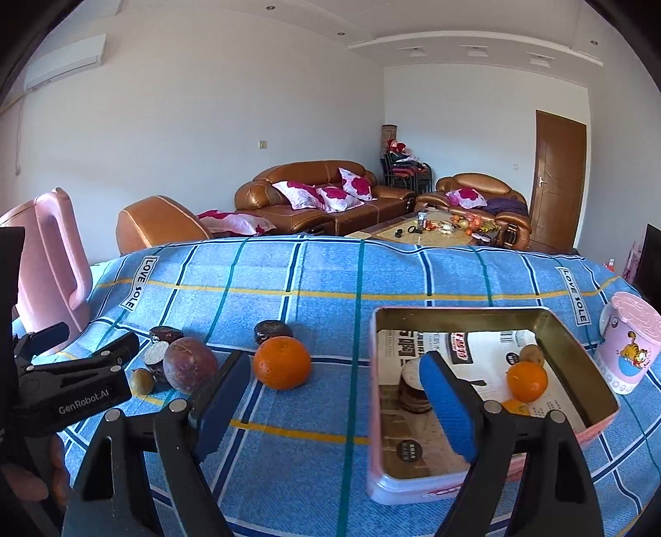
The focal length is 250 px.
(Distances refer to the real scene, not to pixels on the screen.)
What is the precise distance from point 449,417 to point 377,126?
450.6 cm

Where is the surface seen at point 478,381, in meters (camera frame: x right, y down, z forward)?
(0.128, 0.085, 0.186)

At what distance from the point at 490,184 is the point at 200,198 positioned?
11.815 feet

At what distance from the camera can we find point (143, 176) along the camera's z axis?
60.49 inches

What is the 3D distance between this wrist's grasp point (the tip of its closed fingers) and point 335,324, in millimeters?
131

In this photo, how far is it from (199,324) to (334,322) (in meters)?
0.153

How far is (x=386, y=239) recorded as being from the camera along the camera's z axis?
57.57 inches

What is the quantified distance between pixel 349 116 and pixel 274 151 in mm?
1480

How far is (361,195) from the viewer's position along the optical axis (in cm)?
280.6

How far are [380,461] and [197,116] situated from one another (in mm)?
2591

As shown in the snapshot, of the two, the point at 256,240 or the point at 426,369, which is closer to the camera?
the point at 426,369

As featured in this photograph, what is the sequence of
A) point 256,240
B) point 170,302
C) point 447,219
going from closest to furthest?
1. point 170,302
2. point 256,240
3. point 447,219

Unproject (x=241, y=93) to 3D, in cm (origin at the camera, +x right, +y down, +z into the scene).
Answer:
(-92.5, -192.0, 190.2)

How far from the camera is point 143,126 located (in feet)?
4.450

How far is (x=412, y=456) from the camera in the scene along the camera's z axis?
13.5 cm

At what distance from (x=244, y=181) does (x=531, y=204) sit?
3.973 metres

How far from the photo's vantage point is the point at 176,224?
3.014ft

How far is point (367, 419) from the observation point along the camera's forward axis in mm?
168

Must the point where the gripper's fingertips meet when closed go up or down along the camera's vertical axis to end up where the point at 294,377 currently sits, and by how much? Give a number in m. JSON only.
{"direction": "down", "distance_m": 0.035}

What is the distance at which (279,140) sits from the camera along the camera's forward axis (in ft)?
8.075

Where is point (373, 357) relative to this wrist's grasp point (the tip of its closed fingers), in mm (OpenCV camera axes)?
(26, 12, 35)

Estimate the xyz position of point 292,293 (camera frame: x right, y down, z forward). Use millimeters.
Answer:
(-45, 10, 280)

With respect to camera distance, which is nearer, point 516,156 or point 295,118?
point 295,118

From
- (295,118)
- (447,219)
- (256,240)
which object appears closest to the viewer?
(256,240)

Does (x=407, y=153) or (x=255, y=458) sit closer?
(x=255, y=458)

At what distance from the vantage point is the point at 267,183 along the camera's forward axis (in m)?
2.254

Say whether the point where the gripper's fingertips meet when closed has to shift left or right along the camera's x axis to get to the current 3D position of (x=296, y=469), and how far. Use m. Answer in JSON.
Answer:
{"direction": "left", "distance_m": 0.025}
